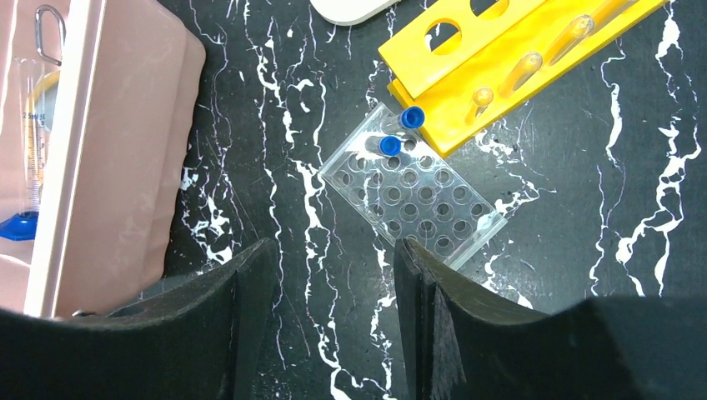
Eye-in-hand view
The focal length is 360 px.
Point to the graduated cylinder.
(29, 125)
